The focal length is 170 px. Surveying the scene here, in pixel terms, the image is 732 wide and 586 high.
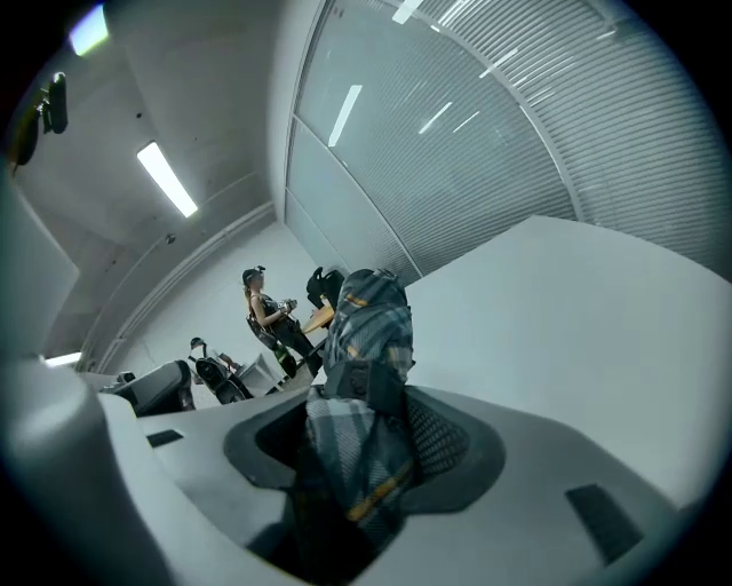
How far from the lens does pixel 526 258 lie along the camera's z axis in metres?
0.36

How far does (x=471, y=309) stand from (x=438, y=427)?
0.37 meters

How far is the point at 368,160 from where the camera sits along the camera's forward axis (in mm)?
949

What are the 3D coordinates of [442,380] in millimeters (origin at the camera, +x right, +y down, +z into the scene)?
(131, 147, 272)

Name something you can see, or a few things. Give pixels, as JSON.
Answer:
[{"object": "umbrella", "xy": [363, 342]}]

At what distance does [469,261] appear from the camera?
0.57 metres

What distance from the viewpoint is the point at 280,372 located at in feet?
8.81

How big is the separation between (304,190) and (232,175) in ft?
5.36

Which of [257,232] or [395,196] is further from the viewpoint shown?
[257,232]

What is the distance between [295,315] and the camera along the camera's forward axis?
2.83 m

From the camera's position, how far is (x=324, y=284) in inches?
41.14

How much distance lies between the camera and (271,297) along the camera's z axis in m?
2.71

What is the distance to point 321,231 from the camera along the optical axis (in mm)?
2046

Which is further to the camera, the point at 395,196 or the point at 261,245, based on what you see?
the point at 261,245

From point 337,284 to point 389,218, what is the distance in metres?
0.63

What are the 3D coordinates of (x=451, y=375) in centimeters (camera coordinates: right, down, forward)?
(14.5, 13.7, 26.7)

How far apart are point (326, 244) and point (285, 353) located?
1.40m

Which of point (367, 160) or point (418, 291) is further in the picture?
point (367, 160)
